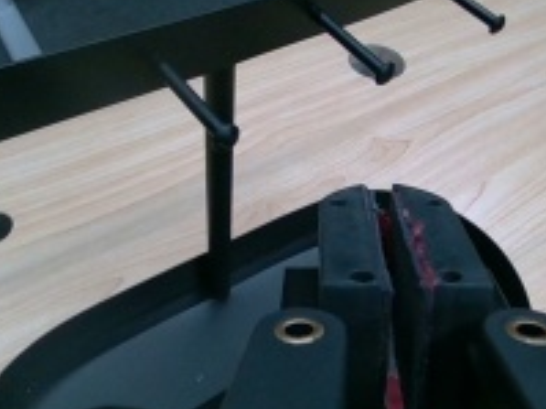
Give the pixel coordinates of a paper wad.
Not in view.
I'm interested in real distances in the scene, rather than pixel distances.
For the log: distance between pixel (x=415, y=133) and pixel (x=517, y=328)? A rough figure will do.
396 millimetres.
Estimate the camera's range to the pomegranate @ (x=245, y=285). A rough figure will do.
Not visible.
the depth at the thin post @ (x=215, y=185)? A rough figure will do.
269 millimetres.
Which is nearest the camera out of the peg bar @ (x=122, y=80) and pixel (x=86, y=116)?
The peg bar @ (x=122, y=80).
